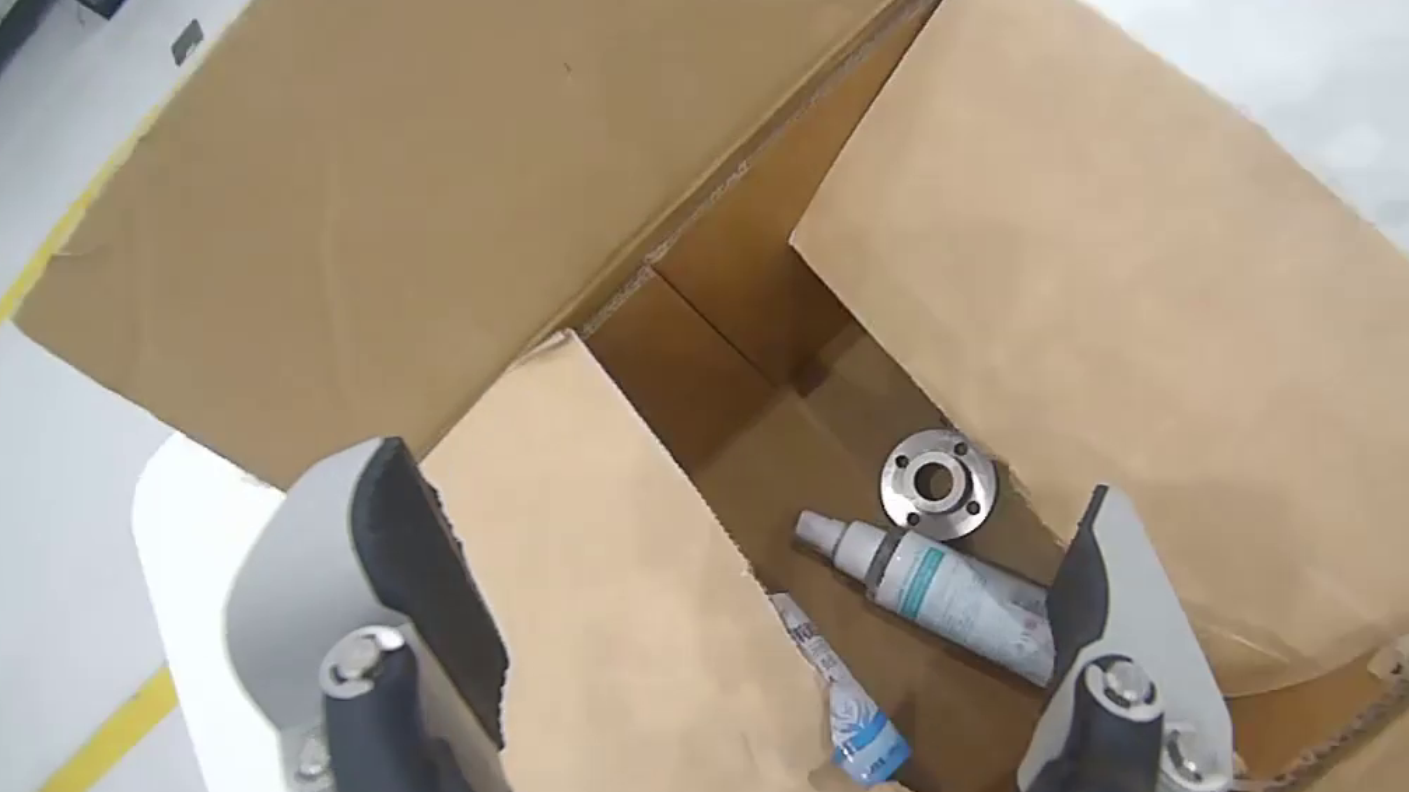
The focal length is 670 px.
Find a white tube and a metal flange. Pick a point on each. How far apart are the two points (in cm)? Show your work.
White tube: at (929, 584), depth ≈ 29.9 cm
Metal flange: at (936, 480), depth ≈ 32.1 cm
Gap across the image ≈ 4.6 cm
Depth gap = 32.1 - 29.9 = 2.2 cm
Distance = √(gap across the image² + depth gap²) = √(4.6² + 2.2²) = 5.1 cm
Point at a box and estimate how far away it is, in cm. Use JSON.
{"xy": [522, 66], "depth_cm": 18.9}
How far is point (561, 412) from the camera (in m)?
0.22
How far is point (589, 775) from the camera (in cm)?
19.6
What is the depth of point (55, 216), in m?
1.78
